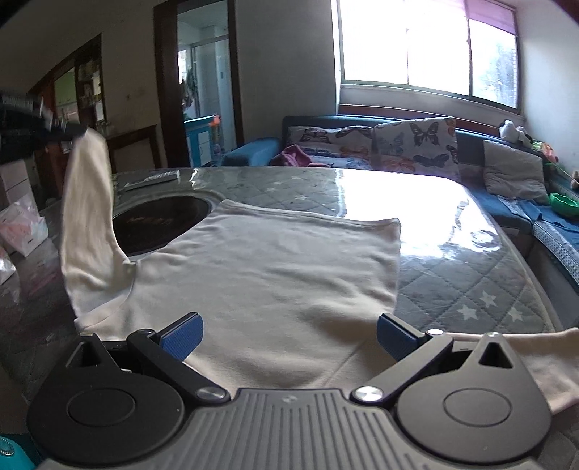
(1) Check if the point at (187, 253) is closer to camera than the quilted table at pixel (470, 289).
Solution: No.
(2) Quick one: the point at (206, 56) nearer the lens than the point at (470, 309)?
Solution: No.
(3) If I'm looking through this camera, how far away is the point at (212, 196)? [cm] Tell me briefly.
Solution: Estimated at 51.1 centimeters.
